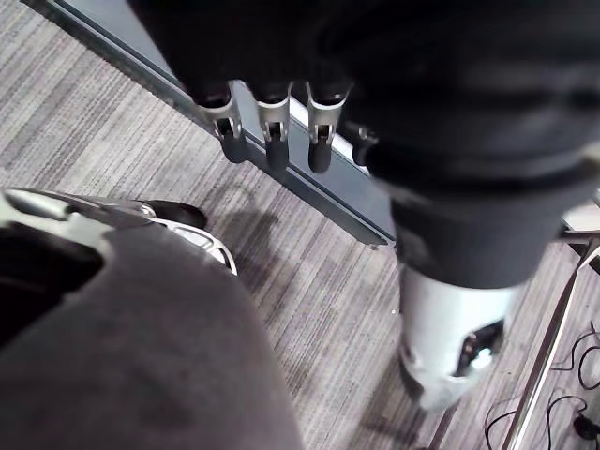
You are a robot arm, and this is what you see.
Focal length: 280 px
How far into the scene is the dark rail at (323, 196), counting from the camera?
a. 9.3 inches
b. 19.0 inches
b. 19.0 inches
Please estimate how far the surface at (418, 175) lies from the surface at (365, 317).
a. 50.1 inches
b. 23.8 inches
b. 23.8 inches
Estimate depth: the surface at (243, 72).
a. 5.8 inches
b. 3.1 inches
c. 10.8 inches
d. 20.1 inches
b. 3.1 inches
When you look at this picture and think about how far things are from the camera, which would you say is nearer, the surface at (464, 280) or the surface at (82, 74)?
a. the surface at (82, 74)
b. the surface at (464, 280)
b. the surface at (464, 280)
